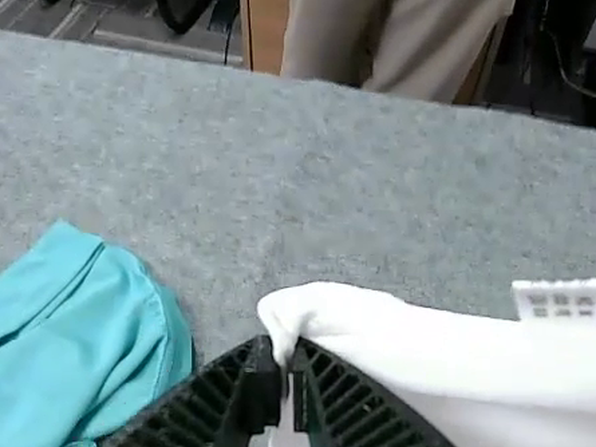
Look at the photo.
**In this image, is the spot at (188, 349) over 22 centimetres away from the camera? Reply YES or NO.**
YES

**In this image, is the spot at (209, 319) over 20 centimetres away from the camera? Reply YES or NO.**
YES

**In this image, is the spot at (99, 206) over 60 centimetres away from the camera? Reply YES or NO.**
NO

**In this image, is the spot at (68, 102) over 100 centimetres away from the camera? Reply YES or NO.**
NO

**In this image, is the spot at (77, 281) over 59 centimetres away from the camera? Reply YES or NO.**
NO

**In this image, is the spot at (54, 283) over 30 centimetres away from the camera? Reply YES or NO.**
YES

